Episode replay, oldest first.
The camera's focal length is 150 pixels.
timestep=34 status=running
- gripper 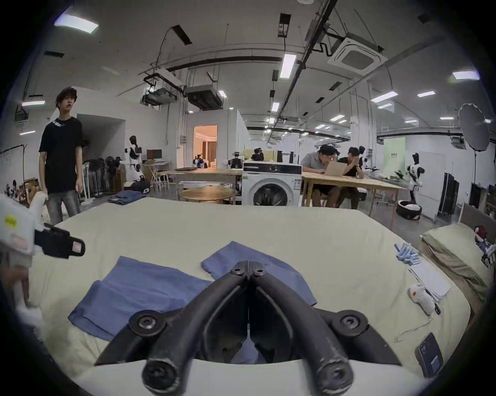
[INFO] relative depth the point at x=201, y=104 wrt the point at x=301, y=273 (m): 4.51
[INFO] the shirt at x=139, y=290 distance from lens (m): 0.25
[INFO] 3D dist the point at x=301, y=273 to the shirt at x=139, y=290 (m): 0.43
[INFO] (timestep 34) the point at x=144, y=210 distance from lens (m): 0.75
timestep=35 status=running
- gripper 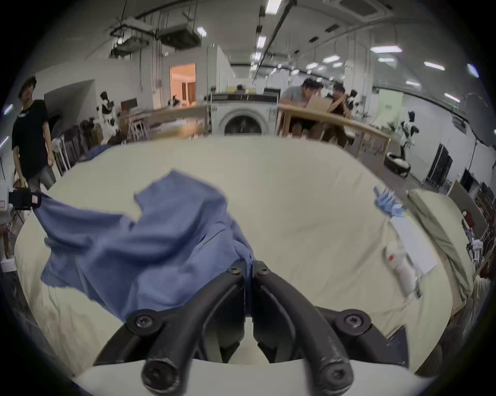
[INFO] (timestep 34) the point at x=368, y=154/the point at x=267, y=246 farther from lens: point at x=368, y=154
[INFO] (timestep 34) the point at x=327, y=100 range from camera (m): 6.76
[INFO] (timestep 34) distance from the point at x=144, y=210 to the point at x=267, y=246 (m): 0.74
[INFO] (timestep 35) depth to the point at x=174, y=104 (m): 2.64
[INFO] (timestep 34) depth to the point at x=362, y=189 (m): 3.33
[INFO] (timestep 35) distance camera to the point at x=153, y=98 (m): 3.93
